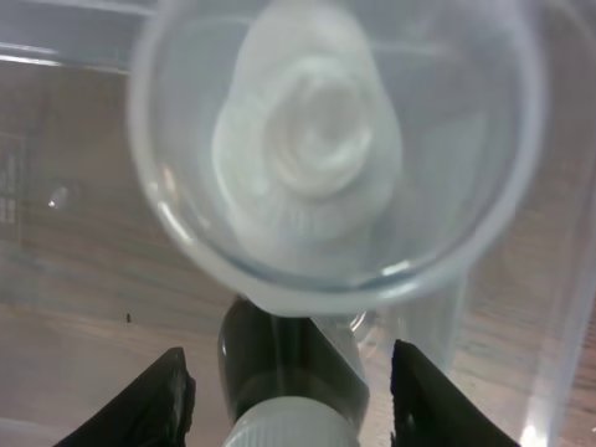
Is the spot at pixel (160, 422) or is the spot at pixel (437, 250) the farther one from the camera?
It's the spot at pixel (437, 250).
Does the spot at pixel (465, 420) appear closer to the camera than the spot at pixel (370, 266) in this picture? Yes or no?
yes
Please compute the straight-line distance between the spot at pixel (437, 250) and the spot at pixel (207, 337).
~11.1 centimetres
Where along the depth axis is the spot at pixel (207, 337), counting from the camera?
Maybe 18.5 centimetres.
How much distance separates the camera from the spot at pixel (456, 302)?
I'd say 18.3 centimetres.
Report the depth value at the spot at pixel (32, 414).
19.0 centimetres or so.
